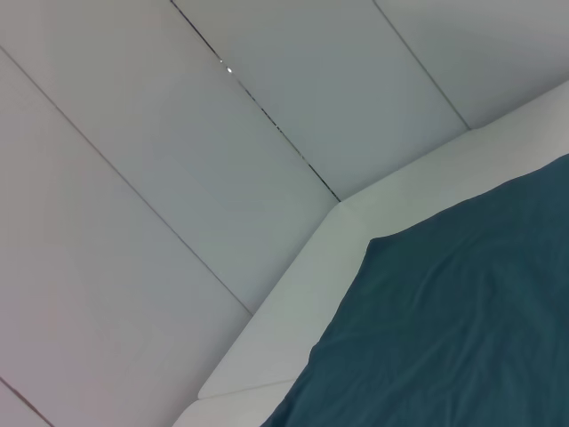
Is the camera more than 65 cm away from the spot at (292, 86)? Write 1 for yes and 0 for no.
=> 1
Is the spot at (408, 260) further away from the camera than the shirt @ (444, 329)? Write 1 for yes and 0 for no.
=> 1
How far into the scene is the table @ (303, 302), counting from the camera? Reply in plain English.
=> Approximately 92.5 cm.
